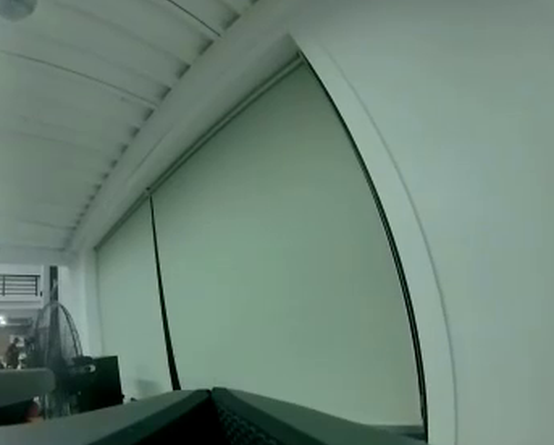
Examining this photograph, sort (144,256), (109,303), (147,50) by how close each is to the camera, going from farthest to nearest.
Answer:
(109,303) → (144,256) → (147,50)

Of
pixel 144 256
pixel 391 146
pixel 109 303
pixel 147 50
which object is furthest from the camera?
pixel 109 303

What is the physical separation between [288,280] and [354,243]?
1.267 feet

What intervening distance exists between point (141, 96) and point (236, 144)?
0.87 metres

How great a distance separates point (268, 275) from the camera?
135.0 cm

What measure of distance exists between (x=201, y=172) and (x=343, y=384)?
166.9 centimetres

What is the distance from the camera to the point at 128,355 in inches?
81.01

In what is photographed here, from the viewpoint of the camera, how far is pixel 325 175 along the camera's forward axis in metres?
1.28

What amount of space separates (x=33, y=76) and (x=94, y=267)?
278.8 centimetres

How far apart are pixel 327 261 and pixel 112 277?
8.787 feet

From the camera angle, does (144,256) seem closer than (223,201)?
No

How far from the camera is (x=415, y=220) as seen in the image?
0.85 m

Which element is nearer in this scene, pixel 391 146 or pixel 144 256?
pixel 391 146

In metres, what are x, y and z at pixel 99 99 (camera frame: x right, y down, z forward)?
(-1.269, -1.014, 1.485)

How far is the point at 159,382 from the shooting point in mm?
1691

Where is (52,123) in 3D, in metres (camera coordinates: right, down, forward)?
(-1.736, -0.918, 1.426)

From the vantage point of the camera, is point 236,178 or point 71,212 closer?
point 236,178

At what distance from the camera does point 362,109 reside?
1.02 metres

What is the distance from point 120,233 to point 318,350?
2.58m

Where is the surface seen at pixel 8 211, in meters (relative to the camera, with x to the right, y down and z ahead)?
(-3.258, -0.323, 1.902)

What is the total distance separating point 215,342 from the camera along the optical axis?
57.71 inches

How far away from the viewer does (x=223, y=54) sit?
4.789 ft

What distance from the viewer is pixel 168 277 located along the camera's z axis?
1.85 metres
